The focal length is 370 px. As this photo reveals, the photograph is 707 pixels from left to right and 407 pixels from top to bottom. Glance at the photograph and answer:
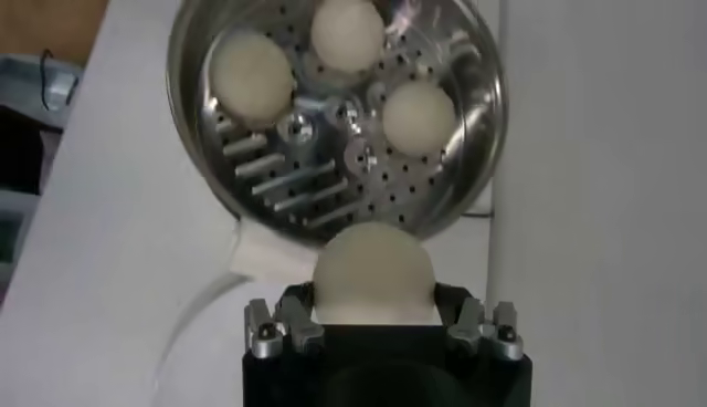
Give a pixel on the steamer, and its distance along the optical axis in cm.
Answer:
(276, 177), 35.0 cm

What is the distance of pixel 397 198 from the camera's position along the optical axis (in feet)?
1.227

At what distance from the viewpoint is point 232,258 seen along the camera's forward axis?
0.286m

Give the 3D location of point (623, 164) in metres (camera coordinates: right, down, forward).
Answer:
(0.274, -0.045, 0.374)

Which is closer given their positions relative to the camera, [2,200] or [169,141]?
[169,141]

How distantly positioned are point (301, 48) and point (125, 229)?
0.993ft

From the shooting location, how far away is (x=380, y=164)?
0.376m

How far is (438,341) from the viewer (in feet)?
0.515

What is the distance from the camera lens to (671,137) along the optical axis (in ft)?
1.092

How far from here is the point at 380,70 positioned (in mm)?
392

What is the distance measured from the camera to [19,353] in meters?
0.396

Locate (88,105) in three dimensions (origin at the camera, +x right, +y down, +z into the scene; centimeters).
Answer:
(-34.3, -13.0, 46.4)

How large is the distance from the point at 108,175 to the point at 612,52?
612 mm

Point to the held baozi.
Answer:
[372, 273]

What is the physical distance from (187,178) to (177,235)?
0.241 ft

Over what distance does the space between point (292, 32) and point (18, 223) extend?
3.010 feet

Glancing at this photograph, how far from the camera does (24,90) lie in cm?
96.9

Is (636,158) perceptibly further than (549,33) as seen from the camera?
No
